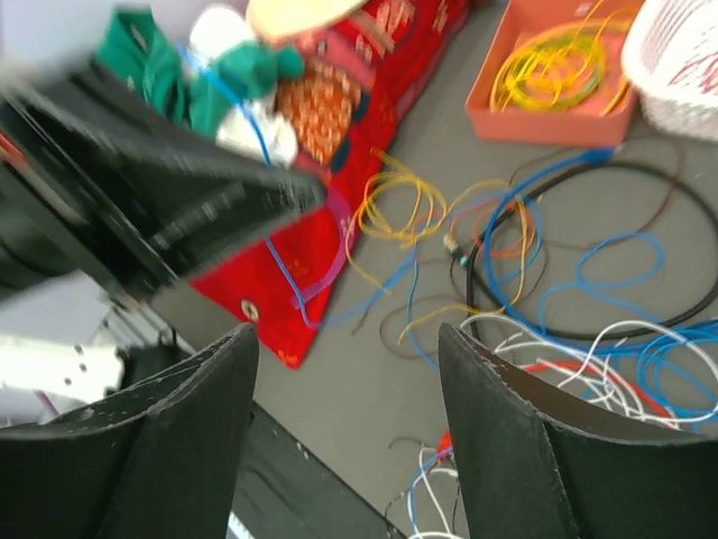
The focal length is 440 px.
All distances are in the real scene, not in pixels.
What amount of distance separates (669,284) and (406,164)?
1.178ft

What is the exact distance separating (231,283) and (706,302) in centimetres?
52.4

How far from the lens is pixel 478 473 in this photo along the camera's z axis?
103 millimetres

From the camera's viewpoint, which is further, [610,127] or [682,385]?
[610,127]

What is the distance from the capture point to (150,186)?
191 millimetres

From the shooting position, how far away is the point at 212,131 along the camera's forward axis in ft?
1.793

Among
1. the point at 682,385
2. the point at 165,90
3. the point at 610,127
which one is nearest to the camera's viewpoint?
the point at 682,385

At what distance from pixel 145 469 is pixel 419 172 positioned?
1.948 feet

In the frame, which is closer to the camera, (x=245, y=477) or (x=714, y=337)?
(x=714, y=337)

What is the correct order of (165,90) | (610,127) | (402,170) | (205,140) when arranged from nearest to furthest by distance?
(205,140) < (610,127) < (165,90) < (402,170)

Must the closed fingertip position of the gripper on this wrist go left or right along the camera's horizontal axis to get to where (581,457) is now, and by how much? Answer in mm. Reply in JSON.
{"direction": "right", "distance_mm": 33}

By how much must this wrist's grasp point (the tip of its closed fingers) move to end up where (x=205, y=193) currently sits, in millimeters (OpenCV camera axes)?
(-64, -55, 44)

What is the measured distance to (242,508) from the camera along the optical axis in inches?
20.73

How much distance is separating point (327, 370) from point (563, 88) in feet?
1.538

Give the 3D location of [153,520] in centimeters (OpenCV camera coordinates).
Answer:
(-3.4, 4.0, 7.1)

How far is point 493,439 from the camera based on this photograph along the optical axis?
9.2 centimetres

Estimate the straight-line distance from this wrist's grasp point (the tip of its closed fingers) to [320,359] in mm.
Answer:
434

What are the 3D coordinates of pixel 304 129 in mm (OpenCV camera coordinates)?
(-72, -190, 583)

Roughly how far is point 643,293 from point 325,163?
40.1 cm

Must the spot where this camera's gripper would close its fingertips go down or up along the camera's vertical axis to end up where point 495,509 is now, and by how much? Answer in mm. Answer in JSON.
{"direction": "down", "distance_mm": 29}

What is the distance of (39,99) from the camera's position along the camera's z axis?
6.17 inches

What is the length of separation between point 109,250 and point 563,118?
48.4 centimetres

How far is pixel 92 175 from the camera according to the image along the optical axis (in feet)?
0.579

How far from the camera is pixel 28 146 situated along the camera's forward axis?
160 mm

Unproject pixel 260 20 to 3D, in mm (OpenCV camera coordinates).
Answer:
(-143, -368, 636)

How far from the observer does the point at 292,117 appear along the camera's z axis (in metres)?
0.582

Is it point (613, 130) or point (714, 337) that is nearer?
point (714, 337)
